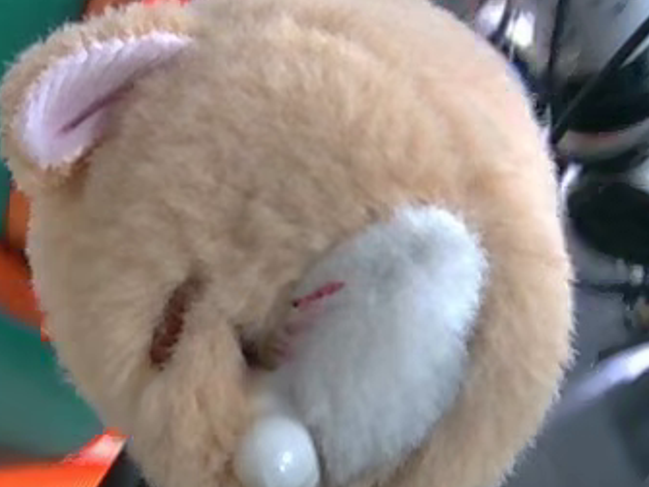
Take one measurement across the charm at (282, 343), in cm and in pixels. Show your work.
Actual size ≈ 4.3 cm
Opposite edges: (112, 428), (560, 207)
Size in pixels = sqrt((560 - 112)^2 + (428 - 207)^2) = 500 px
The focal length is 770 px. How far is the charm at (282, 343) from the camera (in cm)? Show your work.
Distance from the camera = focal length * actual size / size in pixels = 770 * 4.3 / 500 = 6.6 cm
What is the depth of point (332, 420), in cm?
6.2
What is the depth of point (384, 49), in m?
0.067
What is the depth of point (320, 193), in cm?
6.3
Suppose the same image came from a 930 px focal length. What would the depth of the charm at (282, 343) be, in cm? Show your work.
Distance from the camera = focal length * actual size / size in pixels = 930 * 4.3 / 500 = 8.0 cm
